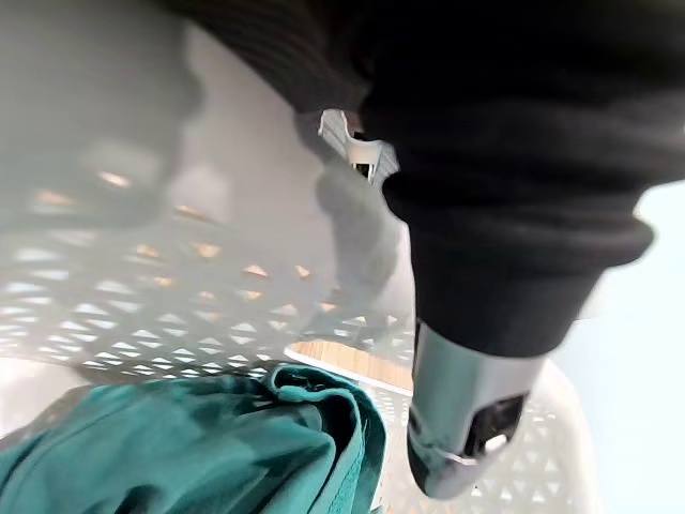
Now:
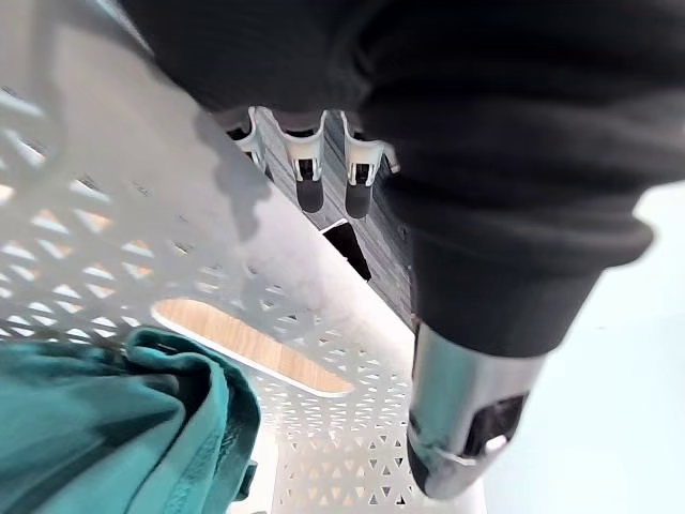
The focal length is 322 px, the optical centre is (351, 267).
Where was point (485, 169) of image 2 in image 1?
on the gripper
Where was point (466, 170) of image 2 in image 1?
on the gripper
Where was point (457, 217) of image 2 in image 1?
on the gripper
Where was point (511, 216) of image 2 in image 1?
on the gripper
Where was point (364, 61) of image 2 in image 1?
on the gripper
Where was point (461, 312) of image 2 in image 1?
on the gripper
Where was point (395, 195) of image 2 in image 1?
on the gripper
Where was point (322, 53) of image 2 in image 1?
on the gripper
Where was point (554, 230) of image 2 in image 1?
on the gripper
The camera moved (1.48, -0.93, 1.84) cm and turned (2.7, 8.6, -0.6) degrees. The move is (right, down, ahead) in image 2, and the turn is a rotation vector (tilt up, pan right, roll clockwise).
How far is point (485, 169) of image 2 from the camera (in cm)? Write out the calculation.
Same point in image 1: it moves with the camera, so can't triangulate
Estimated depth ≈ 4.9 cm
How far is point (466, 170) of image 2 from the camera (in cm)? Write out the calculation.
Same point in image 1: it moves with the camera, so can't triangulate
Estimated depth ≈ 5.0 cm
